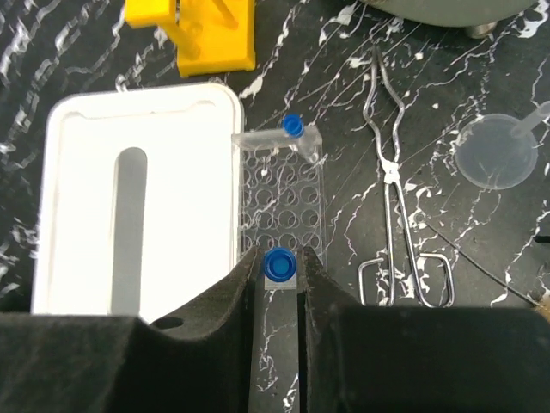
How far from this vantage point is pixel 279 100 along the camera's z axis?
354mm

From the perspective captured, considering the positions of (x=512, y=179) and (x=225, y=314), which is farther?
(x=512, y=179)

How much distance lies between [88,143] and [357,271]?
294mm

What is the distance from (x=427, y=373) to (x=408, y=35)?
0.358 metres

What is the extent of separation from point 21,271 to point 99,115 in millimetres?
187

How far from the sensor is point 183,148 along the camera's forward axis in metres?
0.361

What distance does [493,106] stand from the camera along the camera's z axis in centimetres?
30.1

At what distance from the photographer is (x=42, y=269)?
1.246ft

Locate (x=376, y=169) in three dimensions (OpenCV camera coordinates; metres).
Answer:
(0.089, -0.032, 0.321)

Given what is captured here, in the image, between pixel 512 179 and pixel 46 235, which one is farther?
pixel 46 235

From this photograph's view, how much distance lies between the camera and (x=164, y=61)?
15.50 inches

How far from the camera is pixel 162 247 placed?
1.156ft

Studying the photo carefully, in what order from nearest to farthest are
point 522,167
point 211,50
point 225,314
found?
point 225,314
point 522,167
point 211,50

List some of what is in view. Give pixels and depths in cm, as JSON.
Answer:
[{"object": "blue-capped tube", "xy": [280, 262], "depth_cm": 13.8}, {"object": "yellow rack", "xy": [192, 39], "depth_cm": 37.0}, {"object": "white lid", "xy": [141, 198], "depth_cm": 36.4}]

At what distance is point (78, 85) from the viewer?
420 millimetres

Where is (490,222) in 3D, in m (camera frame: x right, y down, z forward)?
(0.176, 0.013, 0.291)

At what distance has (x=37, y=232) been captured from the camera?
41.2 cm

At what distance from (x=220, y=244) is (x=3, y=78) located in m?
0.342
